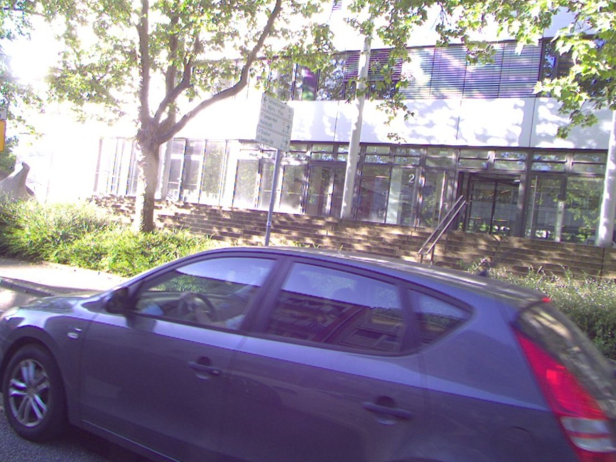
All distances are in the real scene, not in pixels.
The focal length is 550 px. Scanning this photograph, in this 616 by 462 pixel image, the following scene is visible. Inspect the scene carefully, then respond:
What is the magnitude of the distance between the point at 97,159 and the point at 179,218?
1275cm

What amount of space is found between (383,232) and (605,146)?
7.97m

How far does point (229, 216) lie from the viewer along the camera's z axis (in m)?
19.7

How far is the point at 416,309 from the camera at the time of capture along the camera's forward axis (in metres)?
2.49

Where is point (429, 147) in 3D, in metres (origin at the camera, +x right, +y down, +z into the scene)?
(4.67, -3.12, 21.64)

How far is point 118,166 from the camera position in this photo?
31.2m

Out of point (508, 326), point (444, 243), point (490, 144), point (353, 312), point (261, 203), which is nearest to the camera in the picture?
point (508, 326)

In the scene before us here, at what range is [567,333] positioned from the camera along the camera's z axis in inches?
93.6

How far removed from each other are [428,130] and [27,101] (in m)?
15.0

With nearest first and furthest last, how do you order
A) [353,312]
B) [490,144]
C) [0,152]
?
[353,312], [0,152], [490,144]

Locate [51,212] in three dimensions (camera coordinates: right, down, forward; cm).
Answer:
(-584, -41, 1197)

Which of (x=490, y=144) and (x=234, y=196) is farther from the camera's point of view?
(x=234, y=196)

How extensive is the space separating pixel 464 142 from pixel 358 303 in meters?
18.5

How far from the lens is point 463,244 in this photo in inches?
631

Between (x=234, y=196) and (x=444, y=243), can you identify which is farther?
(x=234, y=196)

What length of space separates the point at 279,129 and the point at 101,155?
24.0 metres

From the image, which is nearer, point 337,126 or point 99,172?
point 337,126

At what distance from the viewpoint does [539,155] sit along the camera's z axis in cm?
2427

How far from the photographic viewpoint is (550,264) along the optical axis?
1439 cm

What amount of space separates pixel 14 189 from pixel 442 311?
624 inches

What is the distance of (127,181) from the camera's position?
30.1 metres

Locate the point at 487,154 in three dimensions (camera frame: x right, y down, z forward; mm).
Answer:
(7955, -3283, 25190)

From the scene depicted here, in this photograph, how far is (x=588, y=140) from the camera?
1910 centimetres
